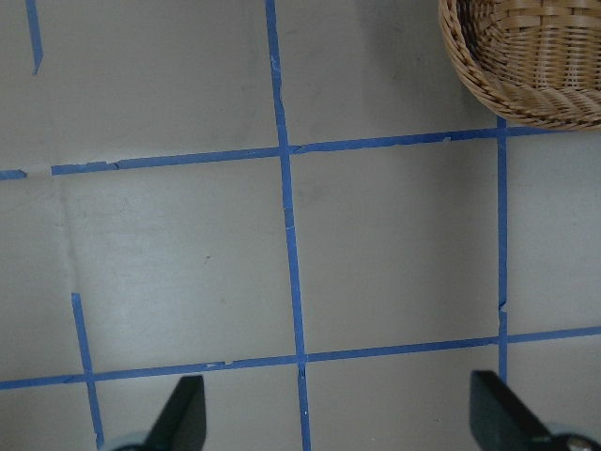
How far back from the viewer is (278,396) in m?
0.516

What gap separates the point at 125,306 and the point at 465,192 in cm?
40.1

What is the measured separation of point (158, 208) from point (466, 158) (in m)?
0.339

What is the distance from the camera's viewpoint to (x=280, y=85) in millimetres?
457

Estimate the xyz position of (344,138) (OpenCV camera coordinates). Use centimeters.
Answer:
(4.5, -9.3, 46.8)

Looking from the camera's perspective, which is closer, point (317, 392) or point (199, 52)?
point (199, 52)

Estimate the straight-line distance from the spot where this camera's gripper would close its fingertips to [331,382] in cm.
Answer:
37.8

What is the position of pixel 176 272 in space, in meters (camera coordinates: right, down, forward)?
(-0.141, 0.052, 0.488)

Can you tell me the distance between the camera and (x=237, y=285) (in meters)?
0.492

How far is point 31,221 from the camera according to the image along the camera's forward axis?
18.69 inches

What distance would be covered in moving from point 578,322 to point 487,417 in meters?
0.470

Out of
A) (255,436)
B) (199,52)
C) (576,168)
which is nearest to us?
(199,52)

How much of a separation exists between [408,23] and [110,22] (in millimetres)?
305

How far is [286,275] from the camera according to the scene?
19.36 inches

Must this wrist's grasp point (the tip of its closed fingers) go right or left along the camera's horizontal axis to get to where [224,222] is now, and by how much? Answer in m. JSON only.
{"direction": "left", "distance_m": 0.097}

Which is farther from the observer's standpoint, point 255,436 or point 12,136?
point 255,436

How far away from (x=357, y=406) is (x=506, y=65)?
1.355 ft

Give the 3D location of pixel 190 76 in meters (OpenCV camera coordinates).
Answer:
(-0.117, -0.155, 0.454)

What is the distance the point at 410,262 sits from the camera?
493mm

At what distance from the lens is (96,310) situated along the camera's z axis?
1.618ft

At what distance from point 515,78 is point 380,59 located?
0.139 m

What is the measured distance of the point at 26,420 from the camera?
1.685ft

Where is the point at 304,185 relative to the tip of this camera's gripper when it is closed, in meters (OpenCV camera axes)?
(-0.009, -0.101, 0.315)

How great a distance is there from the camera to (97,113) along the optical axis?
0.457 meters

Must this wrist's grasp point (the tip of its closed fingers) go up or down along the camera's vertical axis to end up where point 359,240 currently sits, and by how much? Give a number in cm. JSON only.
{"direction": "up", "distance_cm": 4.1}

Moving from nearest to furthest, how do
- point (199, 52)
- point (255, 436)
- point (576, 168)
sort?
point (199, 52), point (576, 168), point (255, 436)

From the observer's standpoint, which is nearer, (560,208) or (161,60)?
(161,60)
